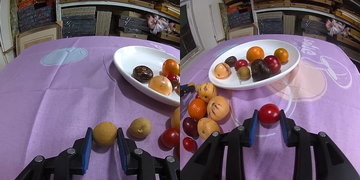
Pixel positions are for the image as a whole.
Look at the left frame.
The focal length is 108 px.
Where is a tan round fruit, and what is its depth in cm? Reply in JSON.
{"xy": [104, 135], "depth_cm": 10.9}
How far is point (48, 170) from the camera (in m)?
0.059
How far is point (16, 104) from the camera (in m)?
0.166
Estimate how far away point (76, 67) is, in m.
0.259
